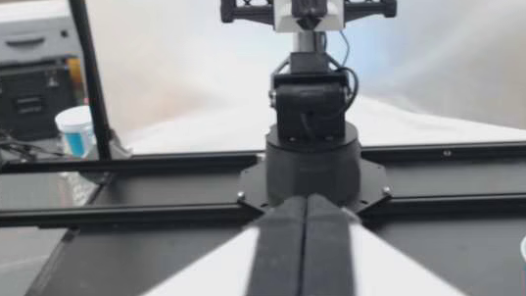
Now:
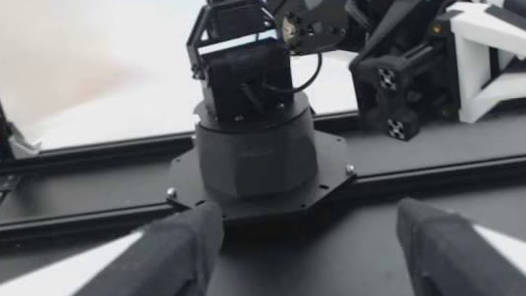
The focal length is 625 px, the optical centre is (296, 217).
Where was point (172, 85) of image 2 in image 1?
[244, 111]
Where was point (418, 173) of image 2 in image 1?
[442, 199]
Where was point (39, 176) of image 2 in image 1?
[130, 175]
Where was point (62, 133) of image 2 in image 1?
[149, 142]
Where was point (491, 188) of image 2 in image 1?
[500, 216]
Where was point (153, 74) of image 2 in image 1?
[230, 101]
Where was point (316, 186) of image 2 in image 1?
[358, 201]
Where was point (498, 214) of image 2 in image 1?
[503, 236]
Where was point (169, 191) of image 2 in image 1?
[240, 194]
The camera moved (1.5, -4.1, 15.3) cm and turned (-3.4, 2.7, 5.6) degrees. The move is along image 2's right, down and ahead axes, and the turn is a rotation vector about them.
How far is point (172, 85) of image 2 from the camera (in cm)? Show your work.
In image 1: (244, 111)
Lens distortion: small
Corrected for the turn = (244, 111) rotated by (3.4, -2.7, -5.6) degrees = (201, 79)
Shift in x = 201 - 172 = 29 px
Pixels from centre = 201 - 296 = -95 px
Depth = (focal length * move right - pixels from centre * move ahead) / shift = (625 * 1.5 - (-95) * 15.3) / 29 = (937.5 - (-1453.5)) / 29 = 2391 / 29 = 82.4 cm
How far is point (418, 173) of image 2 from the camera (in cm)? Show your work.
In image 1: (442, 199)
Lens distortion: small
Corrected for the turn = (442, 199) rotated by (3.4, -2.7, -5.6) degrees = (408, 150)
Shift in y = 150 - 173 = -23 px
Pixels from centre = 150 - 217 = -67 px
Depth = (focal length * move down - pixels from centre * move ahead) / shift = (625 * (-4.1) - (-67) * 15.3) / (-23) = (-2562.5 - (-1025.1)) / (-23) = -1537.4 / (-23) = 66.8 cm
